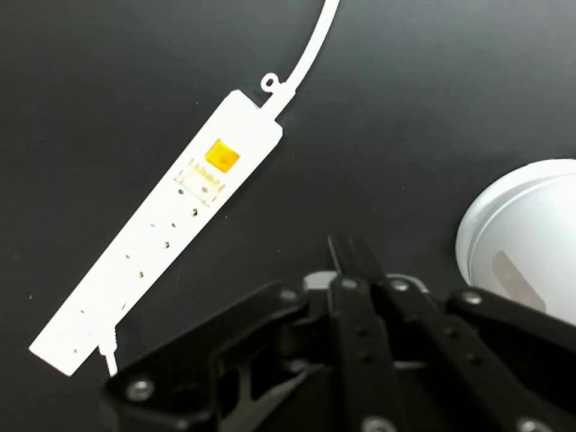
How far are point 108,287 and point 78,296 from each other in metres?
0.039

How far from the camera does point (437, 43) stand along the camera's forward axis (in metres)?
0.321

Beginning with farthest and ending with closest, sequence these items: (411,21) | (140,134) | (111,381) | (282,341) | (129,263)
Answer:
(129,263) → (140,134) → (411,21) → (282,341) → (111,381)

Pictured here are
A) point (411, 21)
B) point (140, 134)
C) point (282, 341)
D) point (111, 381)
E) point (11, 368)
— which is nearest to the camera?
point (111, 381)

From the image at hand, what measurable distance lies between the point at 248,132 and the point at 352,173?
0.315ft

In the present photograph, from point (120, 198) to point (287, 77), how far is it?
18.2 centimetres

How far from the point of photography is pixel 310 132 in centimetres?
35.2

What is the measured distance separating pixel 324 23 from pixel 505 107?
148 mm

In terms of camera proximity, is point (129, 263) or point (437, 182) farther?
point (129, 263)

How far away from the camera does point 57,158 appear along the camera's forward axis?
1.250ft

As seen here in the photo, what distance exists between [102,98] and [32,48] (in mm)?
65

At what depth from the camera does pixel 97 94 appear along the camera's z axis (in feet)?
1.166

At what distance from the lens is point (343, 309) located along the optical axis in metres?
0.110

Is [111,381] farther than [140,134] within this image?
No

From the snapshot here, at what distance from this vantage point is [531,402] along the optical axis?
0.076 metres

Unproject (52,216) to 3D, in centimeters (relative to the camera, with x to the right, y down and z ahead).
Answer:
(-22.0, 0.1, 40.3)

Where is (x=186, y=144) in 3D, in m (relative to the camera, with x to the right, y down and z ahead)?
(-0.085, -0.060, 0.365)

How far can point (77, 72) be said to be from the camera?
0.350 meters

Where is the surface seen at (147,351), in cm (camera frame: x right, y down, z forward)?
(-14.5, 14.0, 44.9)

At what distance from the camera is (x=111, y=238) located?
40.5 centimetres

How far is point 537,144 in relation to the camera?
34.4 centimetres

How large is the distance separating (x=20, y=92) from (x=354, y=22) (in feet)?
0.906

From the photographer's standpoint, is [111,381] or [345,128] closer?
[111,381]
